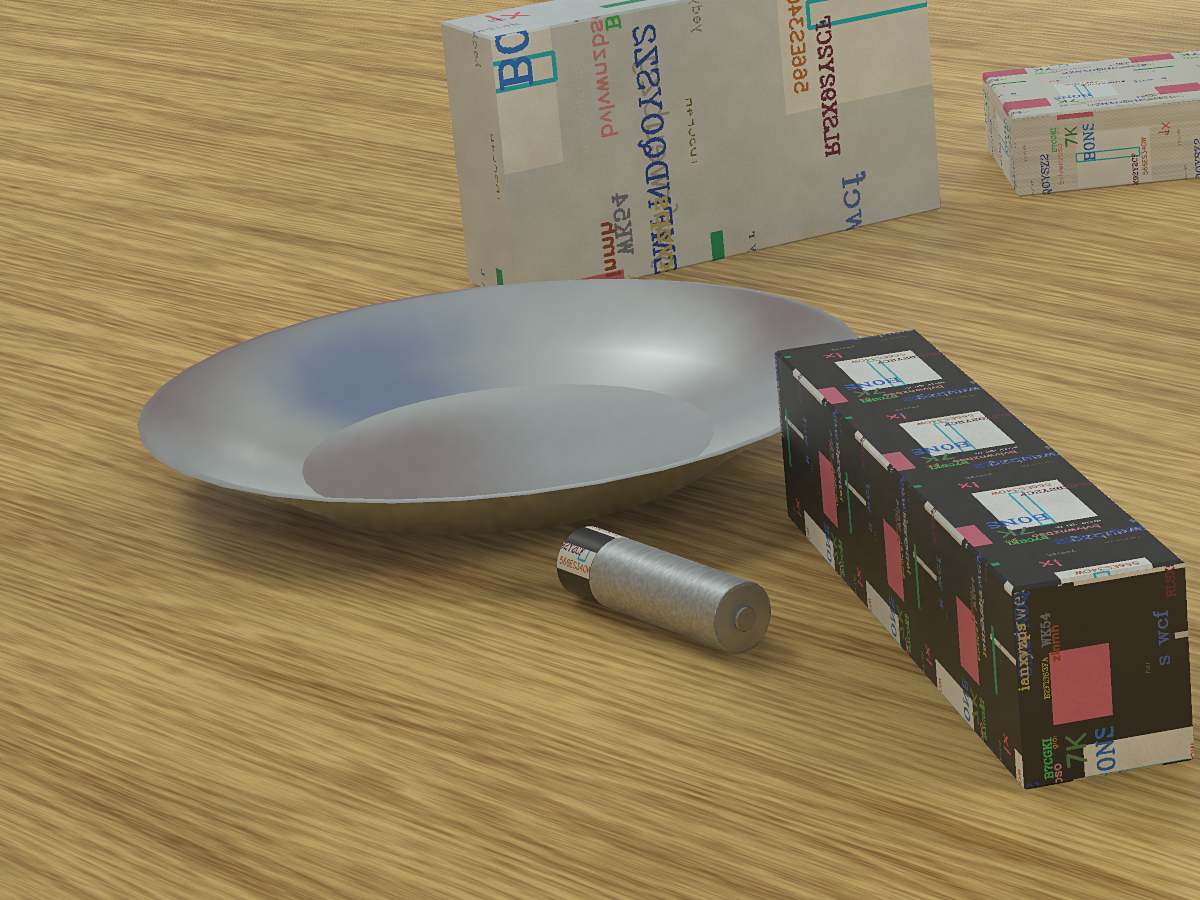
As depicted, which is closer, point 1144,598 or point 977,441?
point 1144,598

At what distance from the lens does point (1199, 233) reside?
1221 mm

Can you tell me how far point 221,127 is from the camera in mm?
1520

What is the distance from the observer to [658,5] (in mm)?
1213

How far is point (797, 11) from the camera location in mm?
1237

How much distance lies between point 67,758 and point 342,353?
0.274m

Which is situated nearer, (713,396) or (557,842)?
(557,842)

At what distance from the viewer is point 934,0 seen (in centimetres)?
162.9

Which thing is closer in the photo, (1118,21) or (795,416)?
(795,416)

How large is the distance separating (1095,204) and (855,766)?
0.486 m

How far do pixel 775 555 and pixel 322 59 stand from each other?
722 mm

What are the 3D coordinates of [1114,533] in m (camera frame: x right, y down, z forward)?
(0.115, 0.019, 0.814)

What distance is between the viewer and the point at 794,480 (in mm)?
973

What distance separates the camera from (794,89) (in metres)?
1.243

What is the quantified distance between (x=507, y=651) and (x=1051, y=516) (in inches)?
6.12

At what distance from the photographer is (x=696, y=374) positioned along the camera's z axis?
1095 millimetres

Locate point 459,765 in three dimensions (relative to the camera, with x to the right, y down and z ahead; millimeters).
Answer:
(-33, 73, 846)
